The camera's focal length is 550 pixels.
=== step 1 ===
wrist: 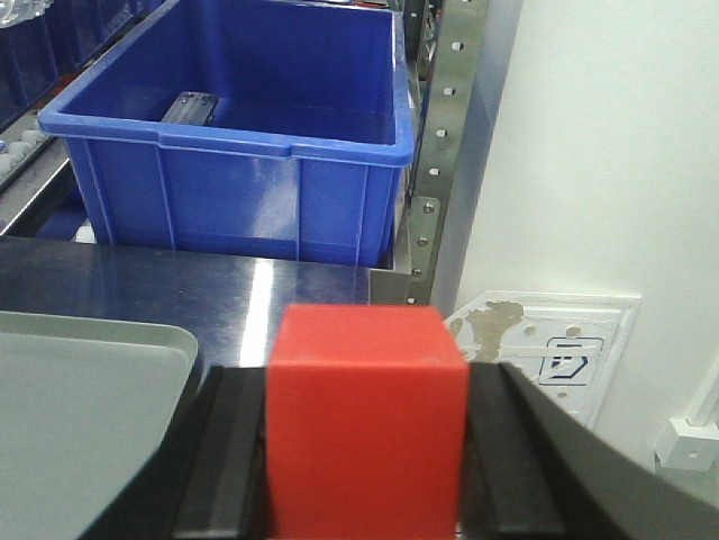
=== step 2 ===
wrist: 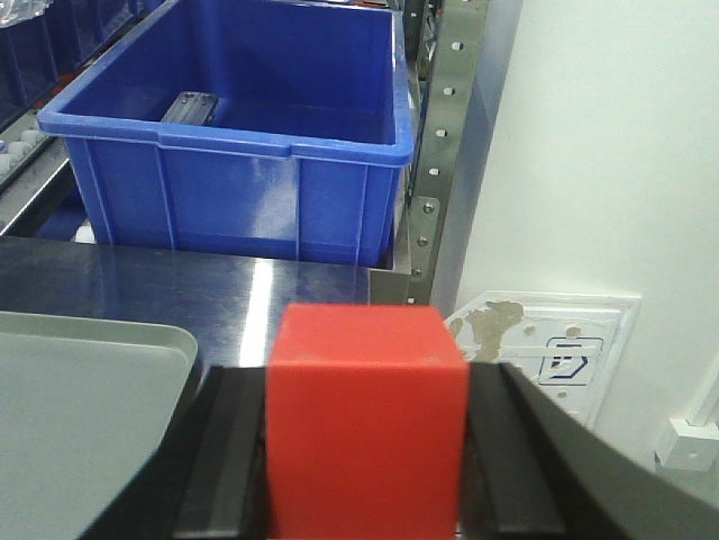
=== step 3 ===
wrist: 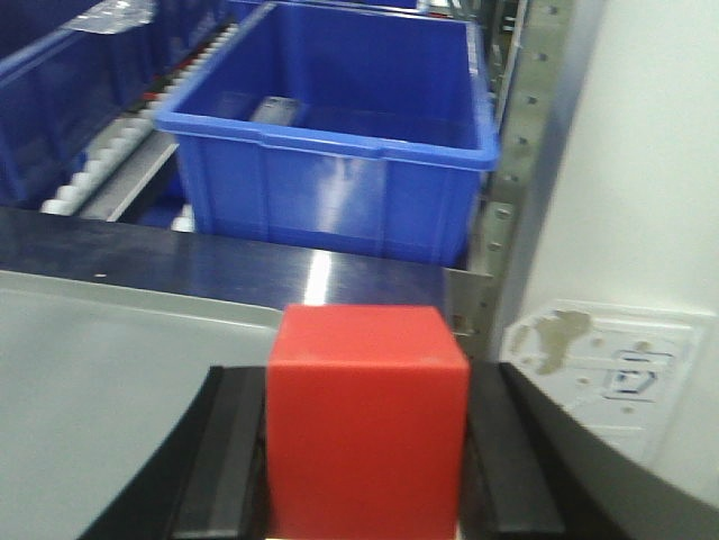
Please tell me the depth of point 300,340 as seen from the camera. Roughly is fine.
0.10 m, roughly.
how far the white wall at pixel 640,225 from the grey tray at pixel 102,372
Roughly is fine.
Best guess: 0.74 m.
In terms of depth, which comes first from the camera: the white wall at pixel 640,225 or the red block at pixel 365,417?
The closer one is the red block.
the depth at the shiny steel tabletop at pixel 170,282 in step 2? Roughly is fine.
Approximately 0.54 m.
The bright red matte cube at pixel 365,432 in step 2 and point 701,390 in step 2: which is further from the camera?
Point 701,390 in step 2 sits farther back.
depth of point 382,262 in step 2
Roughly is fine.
Roughly 0.63 m from the viewpoint.
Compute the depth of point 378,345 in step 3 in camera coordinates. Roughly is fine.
About 0.10 m.
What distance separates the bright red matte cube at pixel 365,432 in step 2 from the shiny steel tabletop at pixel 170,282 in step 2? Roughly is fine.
That's roughly 0.49 m.
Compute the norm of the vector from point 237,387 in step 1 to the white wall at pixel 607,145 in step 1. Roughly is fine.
roughly 0.78 m
